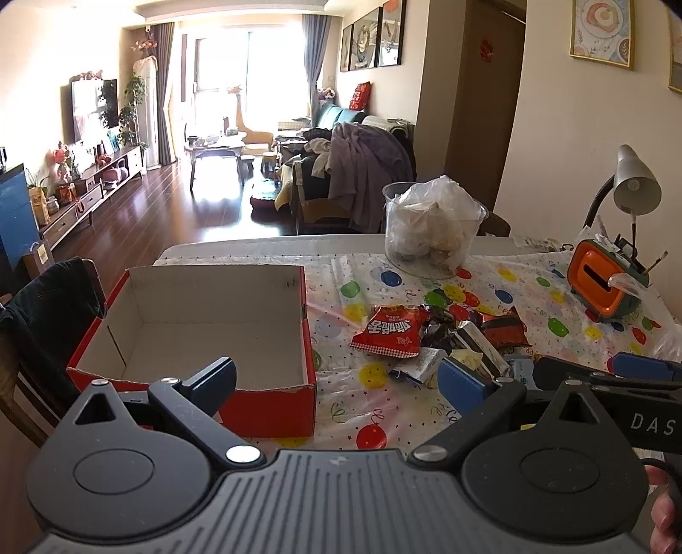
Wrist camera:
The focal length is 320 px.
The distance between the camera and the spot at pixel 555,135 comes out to 0.92 m.
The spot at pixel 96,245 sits 2.16 m from the camera.
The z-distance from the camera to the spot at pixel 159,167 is 4.05 m.
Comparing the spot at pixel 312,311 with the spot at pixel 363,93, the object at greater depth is the spot at pixel 363,93.
